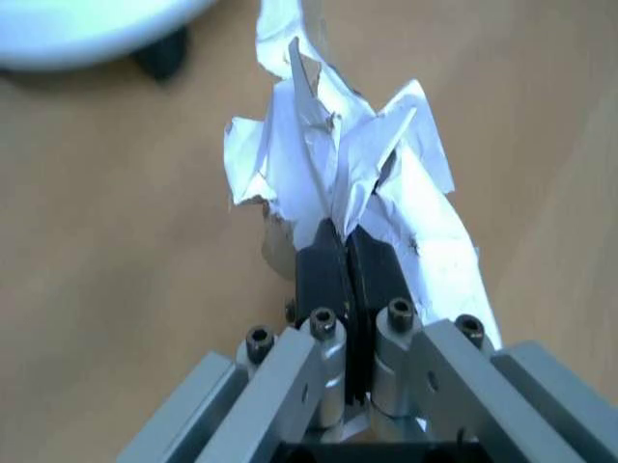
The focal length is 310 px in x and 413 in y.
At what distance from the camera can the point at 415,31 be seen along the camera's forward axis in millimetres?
398

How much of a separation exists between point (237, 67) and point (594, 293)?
405 millimetres

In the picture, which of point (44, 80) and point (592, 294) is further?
point (44, 80)

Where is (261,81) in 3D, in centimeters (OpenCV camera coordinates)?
(-5.6, -13.8, 37.2)

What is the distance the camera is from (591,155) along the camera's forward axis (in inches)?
12.60

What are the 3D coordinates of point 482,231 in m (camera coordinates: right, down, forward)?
(0.164, -0.002, 0.291)

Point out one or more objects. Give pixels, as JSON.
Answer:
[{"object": "paper", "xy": [333, 159]}]

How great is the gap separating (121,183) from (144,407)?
0.579ft

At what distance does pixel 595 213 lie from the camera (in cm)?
29.5

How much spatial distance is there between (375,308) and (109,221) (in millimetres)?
304

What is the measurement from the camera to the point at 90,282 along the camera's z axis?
0.28m

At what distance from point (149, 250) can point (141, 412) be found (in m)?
0.11

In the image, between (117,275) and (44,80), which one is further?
(44,80)

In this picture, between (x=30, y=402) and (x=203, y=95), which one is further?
(x=203, y=95)

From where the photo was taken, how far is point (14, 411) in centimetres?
24.4

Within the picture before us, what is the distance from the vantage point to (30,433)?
0.781 feet

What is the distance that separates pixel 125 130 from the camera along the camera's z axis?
1.147ft

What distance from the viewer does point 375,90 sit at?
362mm
